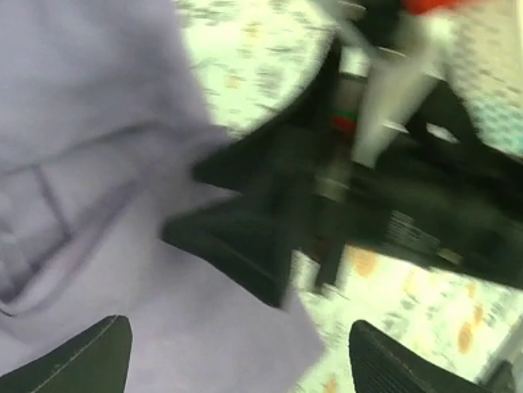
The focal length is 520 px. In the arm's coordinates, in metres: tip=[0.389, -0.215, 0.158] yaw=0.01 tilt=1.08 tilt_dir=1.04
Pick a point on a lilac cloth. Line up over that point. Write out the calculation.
Lilac cloth: pixel (19, 124)
Going straight down, the gripper lands at: (36, 297)
Offset right in the picture ≈ -0.009 m
Offset up in the picture ≈ 0.083 m
Picture right, in the arm's axes = (cos(yaw), sin(yaw)) = (cos(0.01), sin(0.01)) = (1.000, 0.010)
Picture up, in the arm's axes = (-sin(yaw), cos(yaw)) = (-0.010, 1.000)
Move = offset right × picture right + offset up × picture up = -0.009 × (1.000, 0.010) + 0.083 × (-0.010, 1.000) = (-0.010, 0.083) m
Target = tip + move = (0.389, -0.215) + (-0.010, 0.083) = (0.379, -0.132) m
Length of the move = √((-0.010)² + 0.083²) = 0.084 m
Already lined up (within 0.02 m)? 0.084 ≥ 0.02, so no
